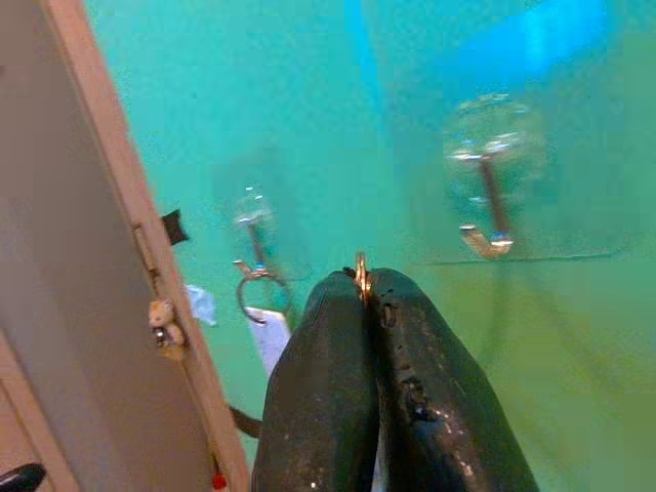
<question>Out of the spot at 433,47 and the spot at 265,233, which one is the farther away? Answer in a sentence.</question>
<answer>The spot at 265,233 is the more distant one.</answer>
<question>Find the depth of the spot at 181,258. Roughly is fine. Tell me briefly.</question>
<answer>Roughly 24 cm.</answer>
<question>Compute the depth of the spot at 413,287 in camera coordinates. Roughly is fine. Tell me briefly.</question>
<answer>Estimated at 9 cm.</answer>
